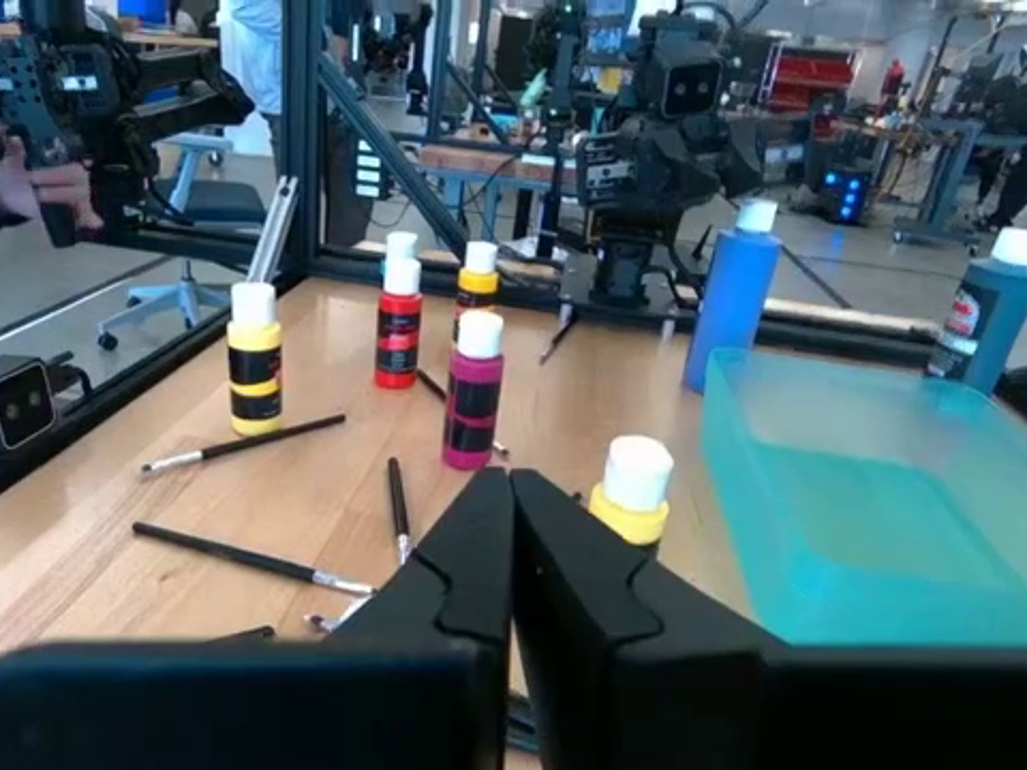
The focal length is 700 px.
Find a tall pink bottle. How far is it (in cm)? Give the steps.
Pixel: (478, 360)
Edge pixels: (464, 469), (483, 310)
Size in the image = √((483 − 464)² + (469 − 310)²) = 160 px
Physical size ≈ 10.5 cm
Distance = focal length × physical size ÷ size in the image = 700 × 10.5 ÷ 160 = 45.9 cm
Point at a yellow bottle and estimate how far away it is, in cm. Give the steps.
Pixel: (253, 328)
Edge pixels: (254, 283), (254, 435)
Size in the image = 435 − 283 = 152 px
Physical size ≈ 10.2 cm
Distance = focal length × physical size ÷ size in the image = 700 × 10.2 ÷ 152 = 47.0 cm
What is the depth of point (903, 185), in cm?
459.0
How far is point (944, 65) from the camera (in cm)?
432.8
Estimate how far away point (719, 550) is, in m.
0.400
